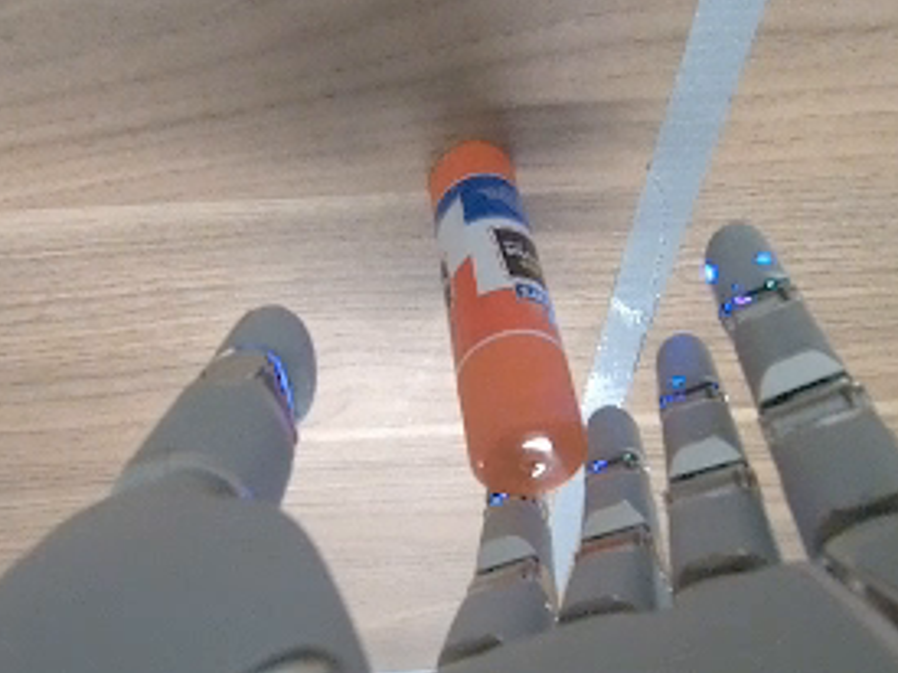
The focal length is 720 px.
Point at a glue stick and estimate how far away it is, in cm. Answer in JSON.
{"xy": [520, 406], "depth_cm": 15.8}
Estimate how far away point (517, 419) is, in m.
0.156
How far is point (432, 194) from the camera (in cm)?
21.9
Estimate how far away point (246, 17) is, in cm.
19.0
